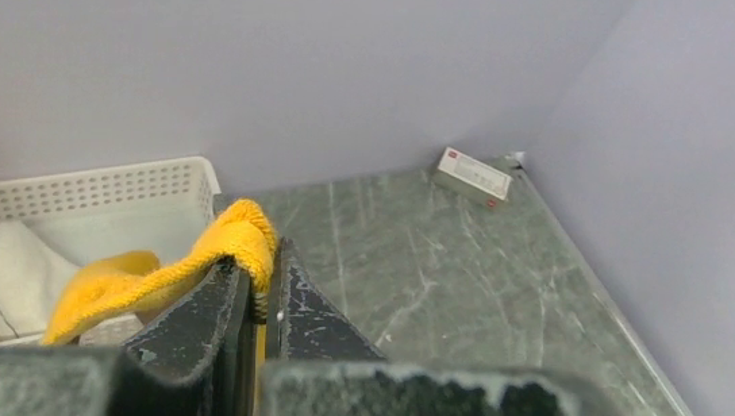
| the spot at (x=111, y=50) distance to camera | 558 millimeters |
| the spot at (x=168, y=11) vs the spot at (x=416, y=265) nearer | the spot at (x=168, y=11) |
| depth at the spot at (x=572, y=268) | 919 millimeters |
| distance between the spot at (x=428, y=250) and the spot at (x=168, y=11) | 493 millimeters |
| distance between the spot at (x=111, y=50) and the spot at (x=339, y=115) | 318 millimeters |
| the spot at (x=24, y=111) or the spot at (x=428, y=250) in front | the spot at (x=24, y=111) |
